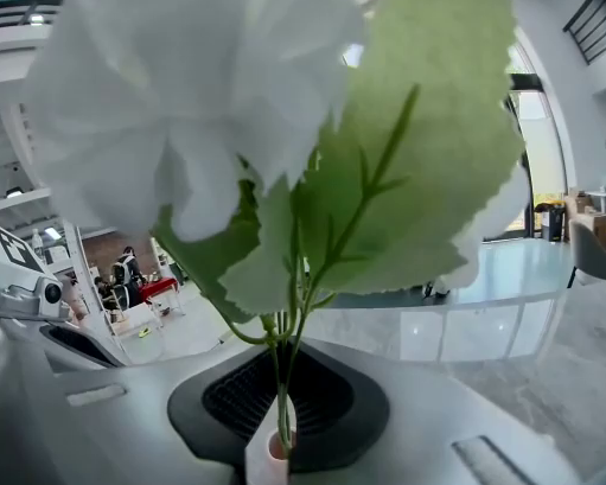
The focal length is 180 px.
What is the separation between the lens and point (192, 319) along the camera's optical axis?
2.691 metres

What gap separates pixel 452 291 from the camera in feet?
5.257

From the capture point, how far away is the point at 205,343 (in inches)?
77.40

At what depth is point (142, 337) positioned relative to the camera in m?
2.109

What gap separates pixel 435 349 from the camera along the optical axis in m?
0.277

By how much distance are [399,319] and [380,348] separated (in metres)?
0.106

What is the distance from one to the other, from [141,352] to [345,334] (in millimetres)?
3006

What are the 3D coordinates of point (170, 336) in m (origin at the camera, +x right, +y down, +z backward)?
(-2.071, 1.475, -2.185)

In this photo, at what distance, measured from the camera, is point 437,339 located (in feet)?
0.979

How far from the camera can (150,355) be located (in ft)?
5.481

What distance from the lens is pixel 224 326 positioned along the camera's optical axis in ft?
7.633

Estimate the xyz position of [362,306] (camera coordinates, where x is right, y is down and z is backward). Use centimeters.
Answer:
(63.4, 67.2, -180.3)
